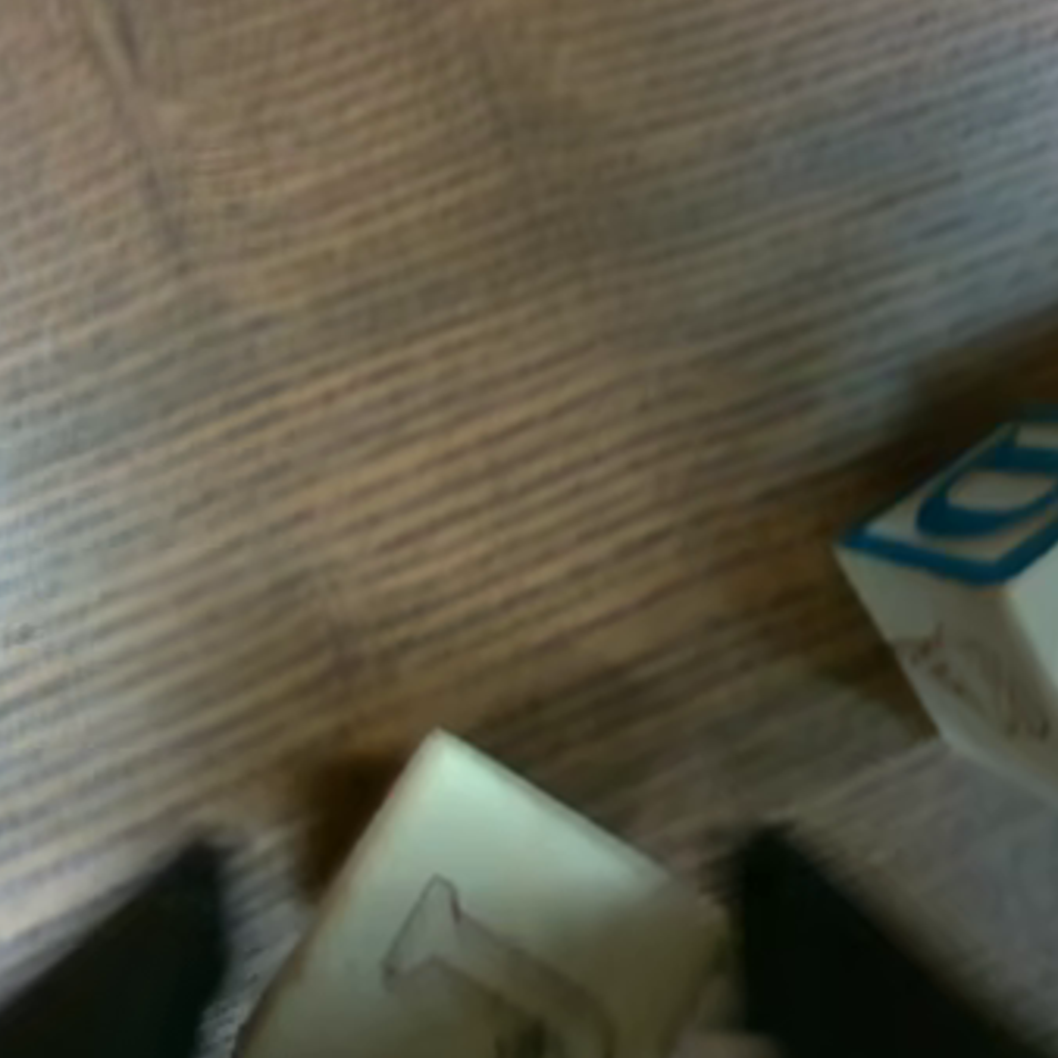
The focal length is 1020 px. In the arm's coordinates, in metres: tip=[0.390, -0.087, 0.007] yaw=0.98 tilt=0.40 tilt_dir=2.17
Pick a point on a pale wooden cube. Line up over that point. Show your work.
Pale wooden cube: at (511, 950)
Spot straight below the gripper: (485, 872)
Gap right in the picture ≈ 0.002 m
Gap up in the picture ≈ -0.002 m
Picture right, in the arm's axes = (cos(yaw), sin(yaw)) = (cos(0.98), sin(0.98)) = (0.557, 0.830)
Picture up, in the arm's axes = (-sin(yaw), cos(yaw)) = (-0.830, 0.557)
Move = gap right * picture right + gap up * picture up = 0.002 * (0.557, 0.830) + (-0.002) * (-0.830, 0.557) = (0.003, 0.001) m
New position = tip + move = (0.390, -0.087) + (0.003, 0.001) = (0.393, -0.086) m
Length of the move = sqrt(0.003^2 + 0.001^2) = 0.003 m
Lined up before moving (within 0.02 m)? 0.003 < 0.02, so yes
